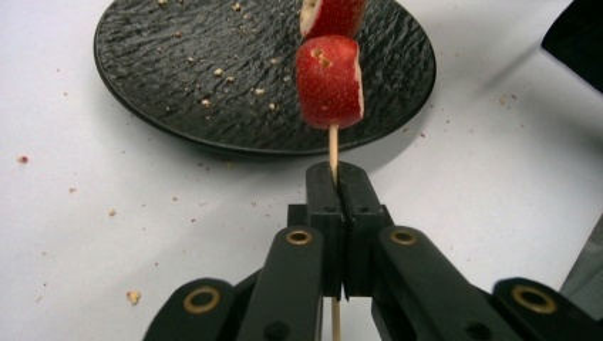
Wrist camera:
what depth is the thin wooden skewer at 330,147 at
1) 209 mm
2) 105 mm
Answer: 2
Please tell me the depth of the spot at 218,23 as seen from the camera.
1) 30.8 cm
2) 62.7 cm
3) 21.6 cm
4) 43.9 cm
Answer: 3
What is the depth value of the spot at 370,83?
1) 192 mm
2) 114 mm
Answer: 1
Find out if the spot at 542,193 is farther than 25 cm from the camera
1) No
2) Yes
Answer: 1
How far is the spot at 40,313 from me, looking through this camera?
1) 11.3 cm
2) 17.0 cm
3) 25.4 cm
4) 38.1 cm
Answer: 1
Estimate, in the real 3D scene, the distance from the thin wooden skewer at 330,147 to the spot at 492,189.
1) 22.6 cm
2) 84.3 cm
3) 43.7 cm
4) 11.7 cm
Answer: 4
